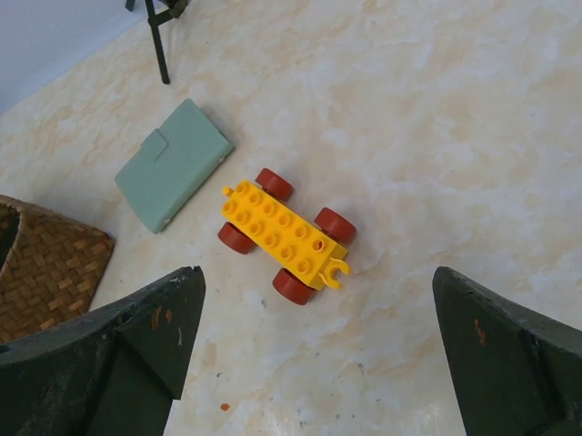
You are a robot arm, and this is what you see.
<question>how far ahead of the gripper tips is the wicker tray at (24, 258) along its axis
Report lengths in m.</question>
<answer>0.094 metres.</answer>
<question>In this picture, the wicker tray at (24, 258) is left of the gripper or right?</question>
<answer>Left.</answer>
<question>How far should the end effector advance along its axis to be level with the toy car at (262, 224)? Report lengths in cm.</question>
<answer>9.1 centimetres.</answer>
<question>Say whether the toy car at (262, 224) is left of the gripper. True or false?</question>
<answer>True.</answer>
